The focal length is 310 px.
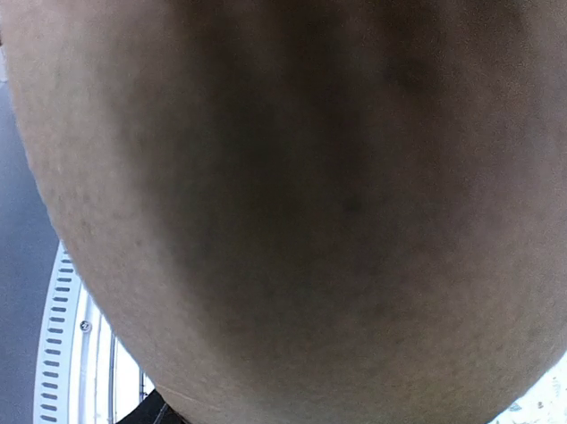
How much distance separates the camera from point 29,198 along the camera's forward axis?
30.1 centimetres

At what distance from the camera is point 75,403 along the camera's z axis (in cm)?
19.0

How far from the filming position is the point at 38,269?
0.257 m

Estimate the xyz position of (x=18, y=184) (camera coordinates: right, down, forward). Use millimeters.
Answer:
(-365, -38, 308)

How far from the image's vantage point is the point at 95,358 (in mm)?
221

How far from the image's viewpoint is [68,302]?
0.802ft

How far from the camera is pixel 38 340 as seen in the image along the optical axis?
0.699 feet

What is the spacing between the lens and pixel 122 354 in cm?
23.1

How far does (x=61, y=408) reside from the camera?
18.3 cm

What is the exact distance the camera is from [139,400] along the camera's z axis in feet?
0.688
